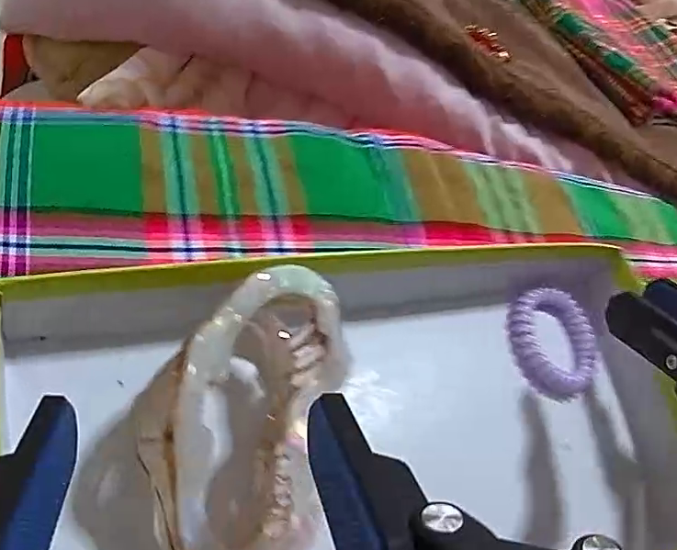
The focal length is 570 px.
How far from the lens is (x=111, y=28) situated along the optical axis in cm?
33.8

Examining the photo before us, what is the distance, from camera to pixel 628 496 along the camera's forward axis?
0.749 feet

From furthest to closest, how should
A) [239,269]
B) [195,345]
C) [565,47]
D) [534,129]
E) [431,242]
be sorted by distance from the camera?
[565,47], [534,129], [431,242], [239,269], [195,345]

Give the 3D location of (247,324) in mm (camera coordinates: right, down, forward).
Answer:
(-25, 14, 155)

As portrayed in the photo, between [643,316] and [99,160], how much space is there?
0.718ft

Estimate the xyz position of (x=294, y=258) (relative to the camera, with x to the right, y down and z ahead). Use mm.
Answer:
(-14, -5, 176)

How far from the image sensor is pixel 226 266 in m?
0.164

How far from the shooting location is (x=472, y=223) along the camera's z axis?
27.0cm

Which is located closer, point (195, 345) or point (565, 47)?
point (195, 345)

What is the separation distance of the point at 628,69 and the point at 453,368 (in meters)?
0.528

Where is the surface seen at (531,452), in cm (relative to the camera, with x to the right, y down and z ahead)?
(8.2, 7.0, 21.5)

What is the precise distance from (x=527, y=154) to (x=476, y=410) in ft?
0.948

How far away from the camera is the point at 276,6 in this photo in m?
0.338

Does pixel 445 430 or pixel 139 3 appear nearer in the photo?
pixel 445 430

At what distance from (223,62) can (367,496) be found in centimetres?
33.5

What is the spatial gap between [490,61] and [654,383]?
0.285m

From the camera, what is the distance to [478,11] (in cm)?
51.1

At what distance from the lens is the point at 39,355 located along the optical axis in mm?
154

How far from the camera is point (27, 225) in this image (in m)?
0.173

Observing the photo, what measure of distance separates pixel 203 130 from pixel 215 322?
115 millimetres

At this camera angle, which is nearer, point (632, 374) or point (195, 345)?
point (195, 345)

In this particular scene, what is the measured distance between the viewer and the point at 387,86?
1.246 ft

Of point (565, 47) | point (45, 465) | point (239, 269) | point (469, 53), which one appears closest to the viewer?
point (45, 465)
